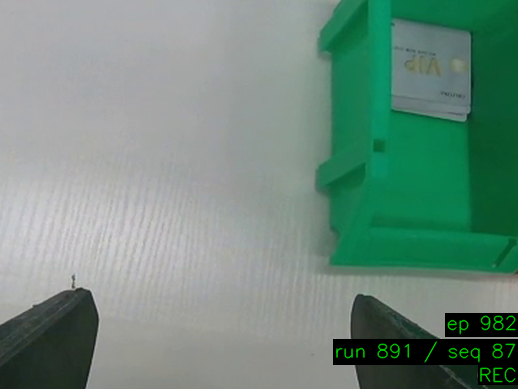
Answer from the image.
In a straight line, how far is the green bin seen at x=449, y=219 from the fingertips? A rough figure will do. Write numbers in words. Twenty-five centimetres.
